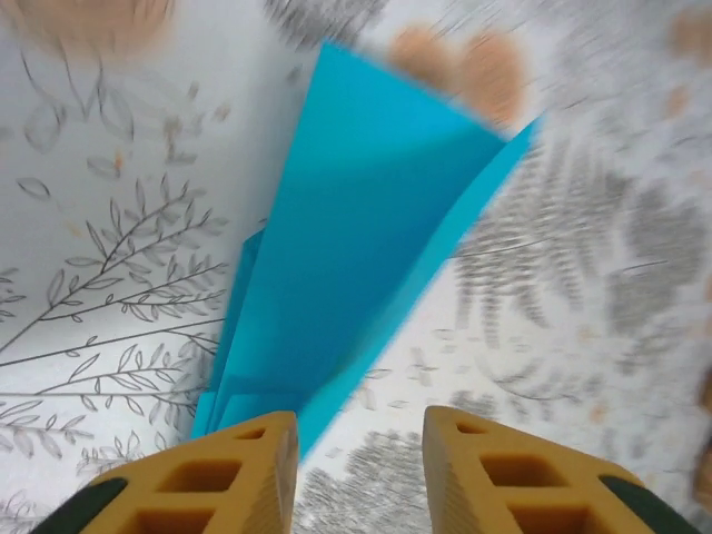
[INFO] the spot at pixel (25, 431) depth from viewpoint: 4 inches
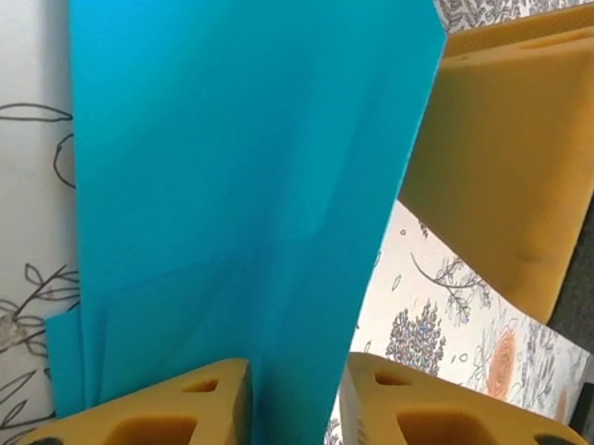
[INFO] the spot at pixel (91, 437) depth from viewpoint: 3 inches
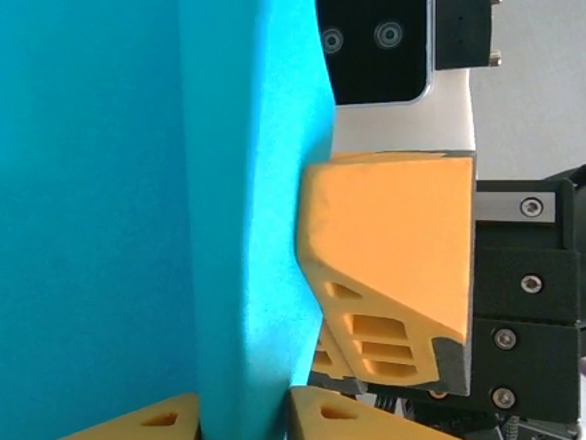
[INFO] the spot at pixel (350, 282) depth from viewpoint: 3 inches
